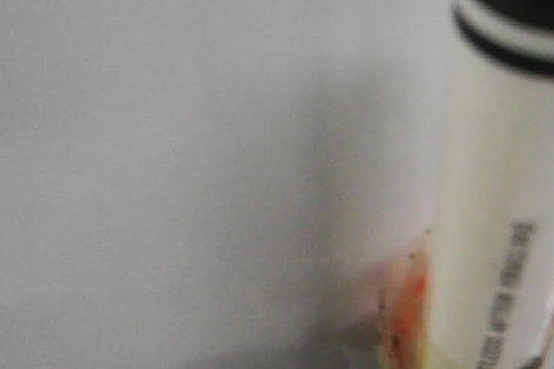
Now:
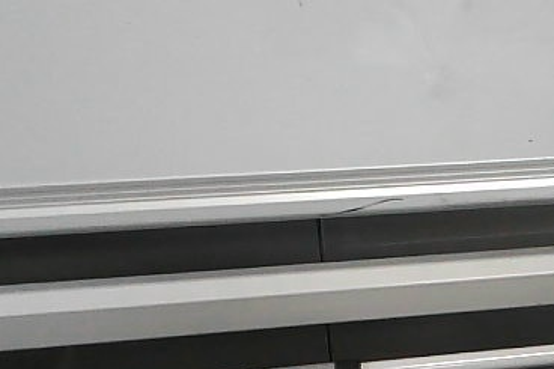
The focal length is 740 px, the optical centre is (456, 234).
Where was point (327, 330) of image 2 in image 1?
out of view
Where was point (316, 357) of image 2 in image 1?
out of view
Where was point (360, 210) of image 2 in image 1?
out of view
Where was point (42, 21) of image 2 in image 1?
out of view
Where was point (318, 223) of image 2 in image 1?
out of view
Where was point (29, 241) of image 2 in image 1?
out of view
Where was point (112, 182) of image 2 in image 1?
out of view
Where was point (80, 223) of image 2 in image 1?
out of view
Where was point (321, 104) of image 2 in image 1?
out of view
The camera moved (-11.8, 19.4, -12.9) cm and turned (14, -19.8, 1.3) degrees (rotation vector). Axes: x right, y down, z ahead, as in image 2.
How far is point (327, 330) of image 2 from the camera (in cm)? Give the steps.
Match in image 1: out of view, so can't triangulate
Depth ≈ 33.9 cm
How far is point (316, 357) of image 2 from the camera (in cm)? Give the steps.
Match in image 1: out of view, so can't triangulate
Depth ≈ 35.1 cm
